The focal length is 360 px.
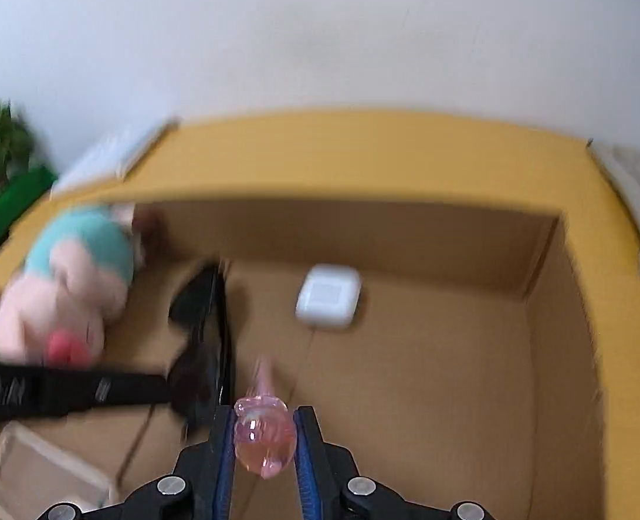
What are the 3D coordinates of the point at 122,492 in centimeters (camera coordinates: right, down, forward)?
(-12.5, 14.8, 17.3)

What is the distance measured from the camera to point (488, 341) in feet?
0.776

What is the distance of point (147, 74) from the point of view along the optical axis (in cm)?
67.3

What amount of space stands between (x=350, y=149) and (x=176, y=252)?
298 millimetres

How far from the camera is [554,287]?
0.680 feet

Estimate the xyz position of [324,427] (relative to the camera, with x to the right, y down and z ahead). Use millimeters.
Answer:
(5, 101, 204)

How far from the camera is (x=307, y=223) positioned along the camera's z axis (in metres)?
0.268

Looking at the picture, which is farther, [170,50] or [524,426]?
[170,50]

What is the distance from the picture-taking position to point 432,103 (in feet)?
1.997

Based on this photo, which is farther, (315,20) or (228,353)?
(315,20)

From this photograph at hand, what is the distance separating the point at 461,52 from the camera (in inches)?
20.60

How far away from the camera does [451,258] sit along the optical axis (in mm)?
252

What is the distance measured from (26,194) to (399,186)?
3.636ft

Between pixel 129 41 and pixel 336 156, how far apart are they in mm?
558

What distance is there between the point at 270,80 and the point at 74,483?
2.313 feet

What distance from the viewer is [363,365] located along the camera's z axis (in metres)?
0.234

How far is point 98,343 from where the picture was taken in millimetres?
249

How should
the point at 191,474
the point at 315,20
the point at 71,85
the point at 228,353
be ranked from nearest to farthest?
the point at 191,474 → the point at 228,353 → the point at 315,20 → the point at 71,85

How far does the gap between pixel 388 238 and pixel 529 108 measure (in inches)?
20.71

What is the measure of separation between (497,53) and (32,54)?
1.078 meters

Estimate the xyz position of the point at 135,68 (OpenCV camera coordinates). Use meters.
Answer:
(-0.388, -0.458, 0.664)

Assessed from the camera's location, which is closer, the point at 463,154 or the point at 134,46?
the point at 463,154

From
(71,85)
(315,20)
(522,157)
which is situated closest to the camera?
(522,157)
